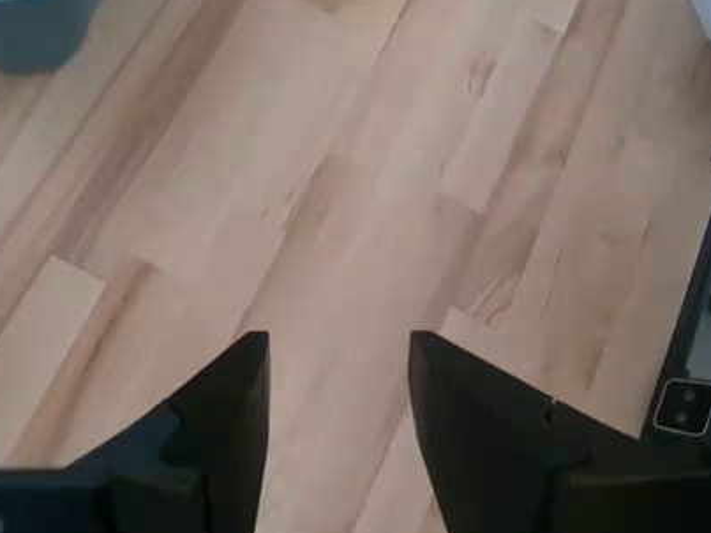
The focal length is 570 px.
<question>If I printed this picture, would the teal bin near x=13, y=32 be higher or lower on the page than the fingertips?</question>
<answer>higher</answer>
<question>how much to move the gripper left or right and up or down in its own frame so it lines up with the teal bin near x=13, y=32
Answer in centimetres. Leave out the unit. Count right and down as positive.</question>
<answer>[-17.0, -6.8]</answer>
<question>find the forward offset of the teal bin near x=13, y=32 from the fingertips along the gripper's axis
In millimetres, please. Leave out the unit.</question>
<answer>252</answer>
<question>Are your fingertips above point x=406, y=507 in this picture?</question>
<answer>yes</answer>
